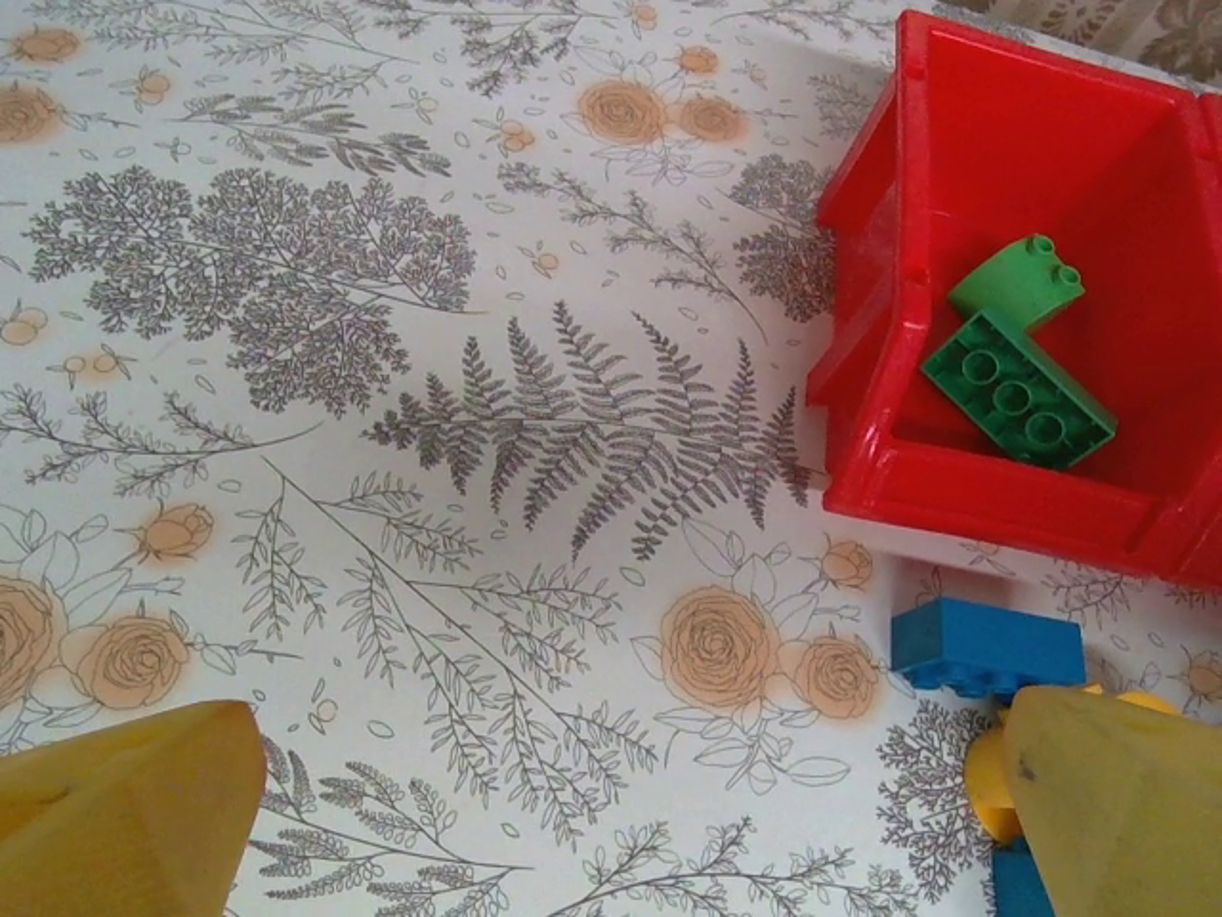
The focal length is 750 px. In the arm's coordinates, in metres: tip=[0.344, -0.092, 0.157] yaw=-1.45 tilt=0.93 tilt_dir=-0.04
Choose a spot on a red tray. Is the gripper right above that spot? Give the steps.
Red tray: at (995, 142)
Where the gripper would land: (535, 787)
Gap right in the picture ≈ 0.171 m
Gap up in the picture ≈ 0.234 m
Picture right, in the arm's axes = (cos(yaw), sin(yaw)) = (cos(-1.45), sin(-1.45)) = (0.121, -0.993)
Picture up, in the arm's axes = (-sin(yaw), cos(yaw)) = (0.993, 0.121)
Move = gap right × picture right + gap up × picture up = 0.171 × (0.121, -0.993) + 0.234 × (0.993, 0.121) = (0.253, -0.141) m
Target = tip + move = (0.344, -0.092) + (0.253, -0.141) = (0.597, -0.233) m
Distance to move = √(0.253² + (-0.141)²) = 0.290 m
Lined up (within 0.02 m)? 0.290 ≥ 0.02, so no
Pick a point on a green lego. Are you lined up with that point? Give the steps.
Green lego: at (1045, 421)
Where the gripper would land: (535, 787)
Gap right in the picture ≈ 0.181 m
Gap up in the picture ≈ 0.121 m
Picture right, in the arm's axes = (cos(yaw), sin(yaw)) = (cos(-1.45), sin(-1.45)) = (0.121, -0.993)
Picture up, in the arm's axes = (-sin(yaw), cos(yaw)) = (0.993, 0.121)
Move = gap right × picture right + gap up × picture up = 0.181 × (0.121, -0.993) + 0.121 × (0.993, 0.121) = (0.142, -0.165) m
Target = tip + move = (0.344, -0.092) + (0.142, -0.165) = (0.486, -0.257) m
Distance to move = √(0.142² + (-0.165)²) = 0.218 m
Lined up (within 0.02 m)? 0.218 ≥ 0.02, so no
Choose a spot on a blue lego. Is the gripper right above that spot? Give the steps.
Blue lego: at (969, 648)
Where the gripper would land: (535, 787)
Gap right in the picture ≈ 0.127 m
Gap up in the picture ≈ 0.036 m
Picture right, in the arm's axes = (cos(yaw), sin(yaw)) = (cos(-1.45), sin(-1.45)) = (0.121, -0.993)
Picture up, in the arm's axes = (-sin(yaw), cos(yaw)) = (0.993, 0.121)
Move = gap right × picture right + gap up × picture up = 0.127 × (0.121, -0.993) + 0.036 × (0.993, 0.121) = (0.051, -0.122) m
Target = tip + move = (0.344, -0.092) + (0.051, -0.122) = (0.395, -0.214) m
Distance to move = √(0.051² + (-0.122)²) = 0.132 m
Lined up (within 0.02 m)? 0.132 ≥ 0.02, so no
